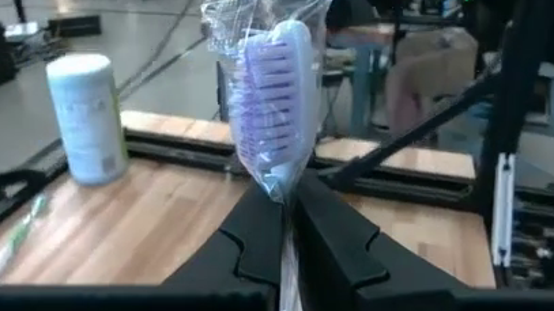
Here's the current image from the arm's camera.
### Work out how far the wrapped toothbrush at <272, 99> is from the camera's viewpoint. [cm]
9 cm

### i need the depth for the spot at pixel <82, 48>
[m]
4.31 m

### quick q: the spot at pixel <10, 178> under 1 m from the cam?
Yes

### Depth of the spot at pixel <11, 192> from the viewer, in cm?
74 cm

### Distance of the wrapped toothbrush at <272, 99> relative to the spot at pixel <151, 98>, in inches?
132 in

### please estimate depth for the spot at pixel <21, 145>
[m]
2.66 m

